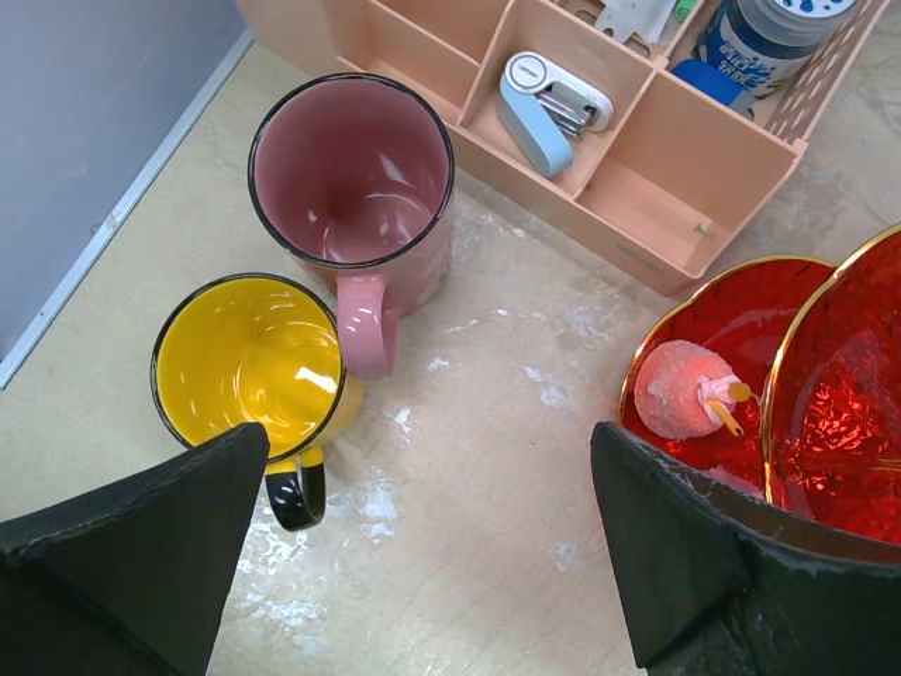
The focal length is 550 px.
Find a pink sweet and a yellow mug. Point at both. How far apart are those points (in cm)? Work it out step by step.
Pink sweet: pixel (677, 366), depth ~ 29.9 cm
Yellow mug: pixel (245, 352), depth ~ 31.9 cm
Offset across the image ~ 24.4 cm
Depth offset = 31.9 - 29.9 = 2.0 cm
Straight-line distance = sqrt(offset across the image**2 + depth offset**2) = sqrt(24.4**2 + 2.0**2) = 24.5 cm
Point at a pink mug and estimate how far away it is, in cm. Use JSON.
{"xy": [352, 155], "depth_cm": 28.3}
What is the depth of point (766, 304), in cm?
32.3
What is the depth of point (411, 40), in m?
0.31
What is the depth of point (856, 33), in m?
0.28
